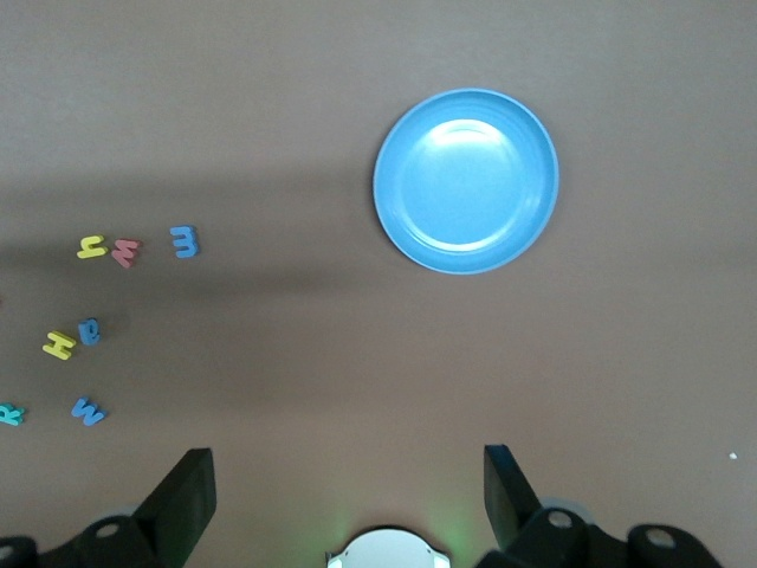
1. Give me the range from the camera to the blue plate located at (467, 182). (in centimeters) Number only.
50.6
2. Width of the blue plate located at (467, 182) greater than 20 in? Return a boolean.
false
